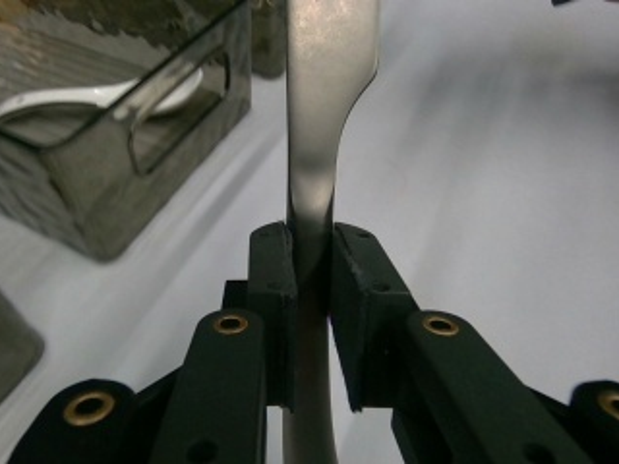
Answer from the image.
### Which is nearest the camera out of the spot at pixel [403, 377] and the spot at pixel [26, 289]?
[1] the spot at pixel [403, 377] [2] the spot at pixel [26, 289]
1

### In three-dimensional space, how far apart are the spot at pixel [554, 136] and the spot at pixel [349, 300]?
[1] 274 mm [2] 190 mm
1

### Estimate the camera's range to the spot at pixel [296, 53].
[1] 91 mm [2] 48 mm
1

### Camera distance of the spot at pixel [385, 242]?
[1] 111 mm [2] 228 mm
2

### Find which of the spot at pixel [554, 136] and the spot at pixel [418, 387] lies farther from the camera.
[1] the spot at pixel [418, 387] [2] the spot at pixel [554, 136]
2

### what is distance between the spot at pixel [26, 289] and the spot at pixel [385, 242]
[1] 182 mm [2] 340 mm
1

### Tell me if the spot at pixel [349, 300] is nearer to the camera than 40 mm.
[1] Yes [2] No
2

